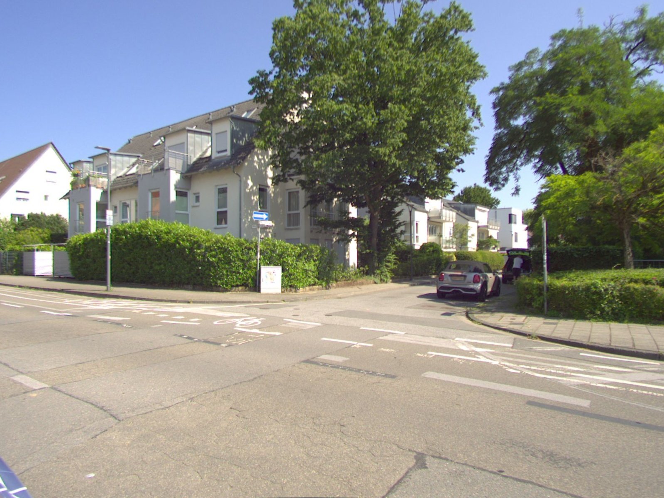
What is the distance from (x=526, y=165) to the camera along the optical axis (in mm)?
28427

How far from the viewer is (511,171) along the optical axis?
26.2m

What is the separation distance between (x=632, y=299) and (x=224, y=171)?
19408mm

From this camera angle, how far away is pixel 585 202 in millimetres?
12834

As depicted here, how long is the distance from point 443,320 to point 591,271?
579cm

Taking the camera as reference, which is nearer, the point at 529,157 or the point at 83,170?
the point at 529,157

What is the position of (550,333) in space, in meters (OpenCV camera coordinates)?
(4.37, 1.65, 8.54)

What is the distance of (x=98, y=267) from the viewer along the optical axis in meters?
20.6

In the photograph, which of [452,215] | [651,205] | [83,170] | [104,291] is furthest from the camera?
[452,215]

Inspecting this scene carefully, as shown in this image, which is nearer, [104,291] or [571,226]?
[571,226]

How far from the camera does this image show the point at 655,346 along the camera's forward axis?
726 centimetres

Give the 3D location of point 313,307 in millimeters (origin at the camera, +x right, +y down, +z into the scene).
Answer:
(-613, 1800, 13133)

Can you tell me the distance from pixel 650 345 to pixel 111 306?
13412 millimetres

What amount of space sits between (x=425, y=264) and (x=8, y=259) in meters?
30.0

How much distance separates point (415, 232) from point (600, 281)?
3230 centimetres

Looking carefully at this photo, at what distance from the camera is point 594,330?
8.72 metres

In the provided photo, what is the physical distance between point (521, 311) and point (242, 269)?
978 cm

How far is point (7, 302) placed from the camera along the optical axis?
13435mm

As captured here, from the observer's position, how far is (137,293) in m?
16.4

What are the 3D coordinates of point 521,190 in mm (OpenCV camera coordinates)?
(11661, -3525, 26210)

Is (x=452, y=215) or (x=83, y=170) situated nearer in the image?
(x=83, y=170)

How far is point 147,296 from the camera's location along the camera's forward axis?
15.3 meters

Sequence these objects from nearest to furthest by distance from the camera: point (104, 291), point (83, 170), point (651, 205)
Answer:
point (651, 205)
point (104, 291)
point (83, 170)
